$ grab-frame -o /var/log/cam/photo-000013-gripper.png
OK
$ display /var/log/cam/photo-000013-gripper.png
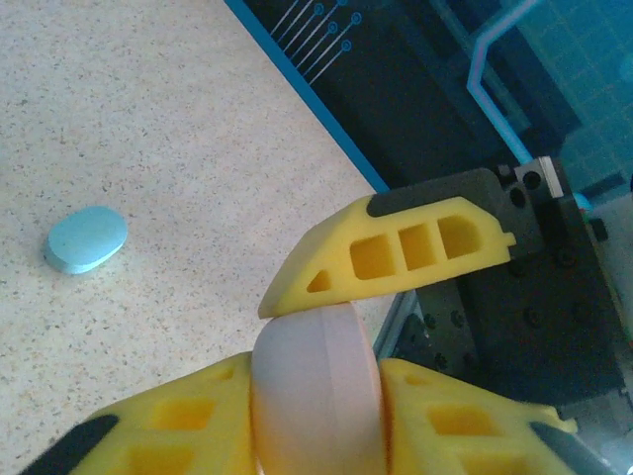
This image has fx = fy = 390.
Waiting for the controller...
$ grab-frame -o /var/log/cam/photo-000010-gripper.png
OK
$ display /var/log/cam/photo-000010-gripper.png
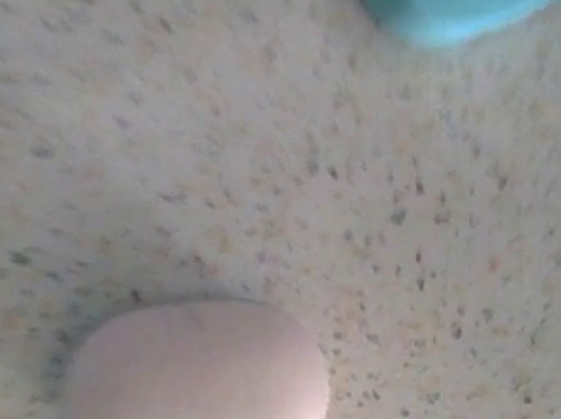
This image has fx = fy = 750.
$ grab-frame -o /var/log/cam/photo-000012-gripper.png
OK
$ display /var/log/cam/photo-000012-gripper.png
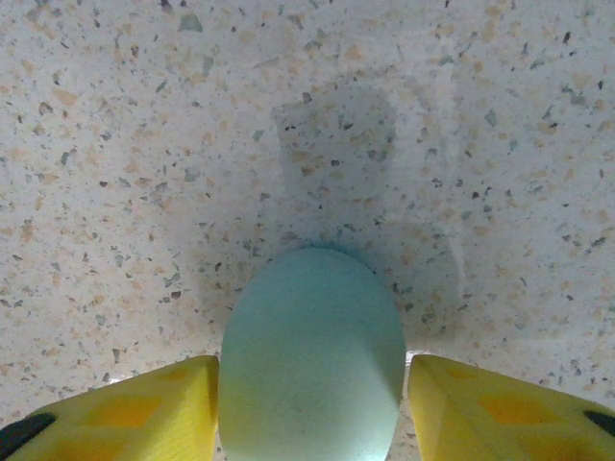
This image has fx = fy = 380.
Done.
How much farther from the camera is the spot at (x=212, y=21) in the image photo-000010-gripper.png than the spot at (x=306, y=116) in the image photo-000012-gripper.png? 10.0cm
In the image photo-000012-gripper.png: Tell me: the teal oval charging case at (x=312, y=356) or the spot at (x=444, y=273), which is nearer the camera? the teal oval charging case at (x=312, y=356)
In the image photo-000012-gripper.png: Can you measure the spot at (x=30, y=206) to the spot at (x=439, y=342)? 11.7cm
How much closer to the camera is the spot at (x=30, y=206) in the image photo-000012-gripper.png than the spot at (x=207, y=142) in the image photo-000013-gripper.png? 35.0cm
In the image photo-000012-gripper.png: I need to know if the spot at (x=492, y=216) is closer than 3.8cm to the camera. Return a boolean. false
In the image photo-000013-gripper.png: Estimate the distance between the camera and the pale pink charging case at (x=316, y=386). 7.0cm
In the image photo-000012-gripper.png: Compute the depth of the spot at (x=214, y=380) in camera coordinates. 8.7cm
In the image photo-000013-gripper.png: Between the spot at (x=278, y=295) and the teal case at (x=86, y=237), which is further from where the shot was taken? the teal case at (x=86, y=237)
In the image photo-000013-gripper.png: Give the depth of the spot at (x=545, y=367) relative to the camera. 11.5cm
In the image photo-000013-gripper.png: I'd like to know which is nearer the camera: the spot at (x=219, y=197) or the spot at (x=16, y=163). the spot at (x=16, y=163)
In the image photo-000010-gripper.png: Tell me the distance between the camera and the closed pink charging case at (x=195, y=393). 16.4cm
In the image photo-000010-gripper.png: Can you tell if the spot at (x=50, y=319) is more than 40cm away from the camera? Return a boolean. false
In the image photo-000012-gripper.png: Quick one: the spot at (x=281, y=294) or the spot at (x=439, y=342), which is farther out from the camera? the spot at (x=439, y=342)
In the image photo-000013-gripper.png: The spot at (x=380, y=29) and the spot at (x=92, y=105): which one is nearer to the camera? the spot at (x=92, y=105)
